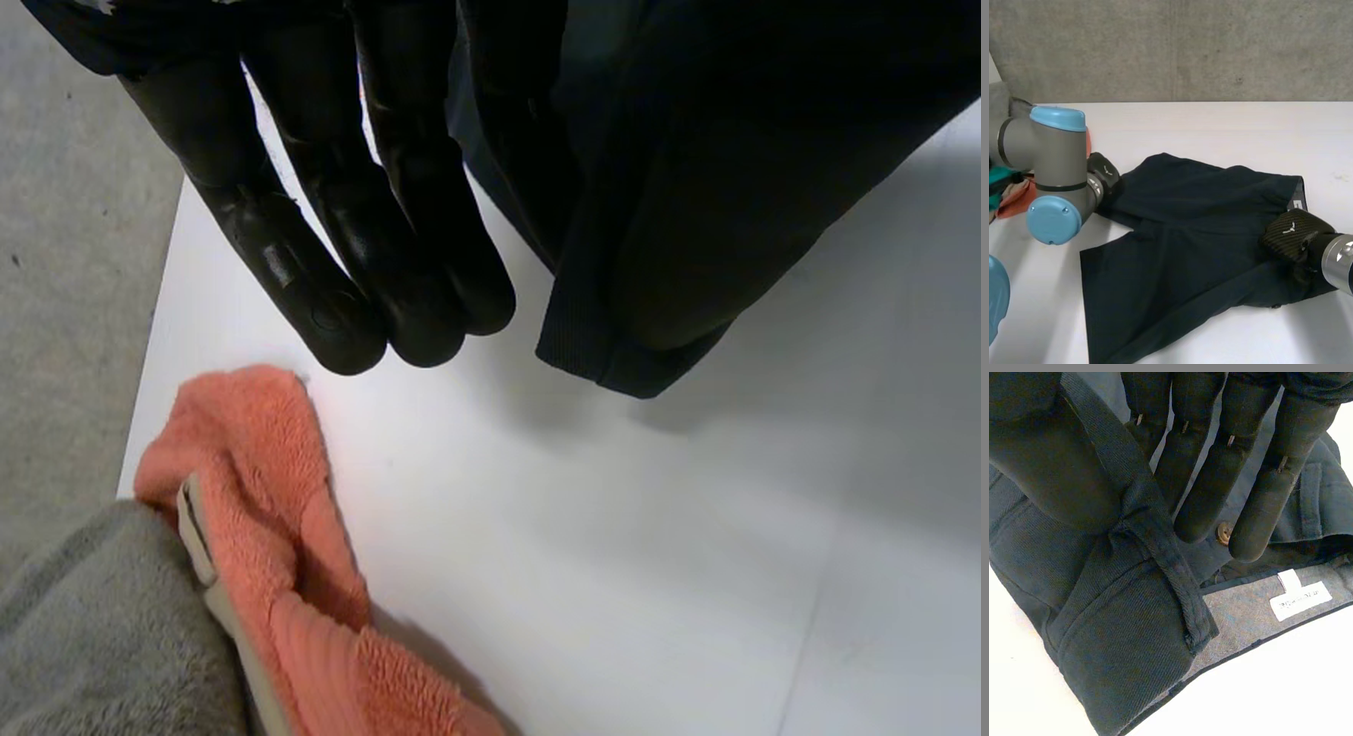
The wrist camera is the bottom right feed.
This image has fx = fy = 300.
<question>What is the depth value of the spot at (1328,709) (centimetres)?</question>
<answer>32.8</answer>
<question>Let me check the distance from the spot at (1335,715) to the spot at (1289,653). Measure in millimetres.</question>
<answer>82</answer>
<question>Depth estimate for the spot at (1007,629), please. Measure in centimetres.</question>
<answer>23.8</answer>
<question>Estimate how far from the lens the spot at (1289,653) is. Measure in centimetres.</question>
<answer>32.9</answer>
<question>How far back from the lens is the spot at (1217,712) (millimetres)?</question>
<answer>284</answer>
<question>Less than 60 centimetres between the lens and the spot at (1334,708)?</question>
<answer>Yes</answer>
